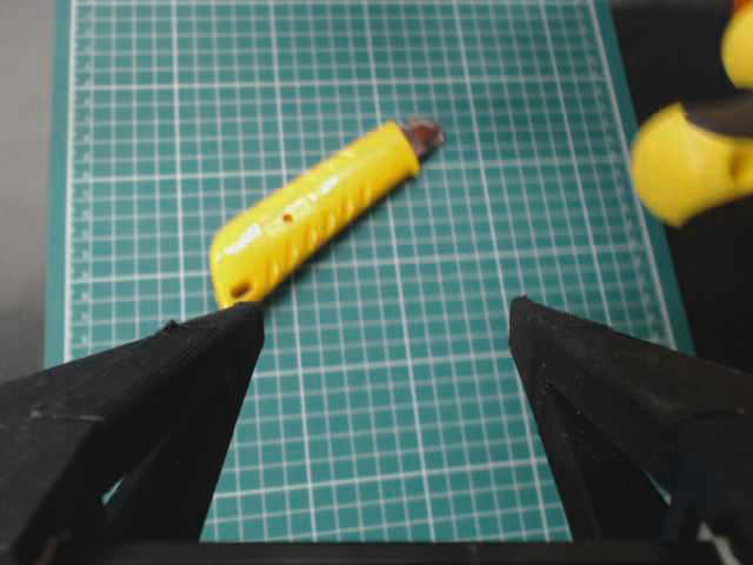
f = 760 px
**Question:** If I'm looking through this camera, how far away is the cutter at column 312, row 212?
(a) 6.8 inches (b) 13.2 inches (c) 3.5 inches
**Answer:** b

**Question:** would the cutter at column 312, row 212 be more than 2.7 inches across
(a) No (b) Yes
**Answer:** a

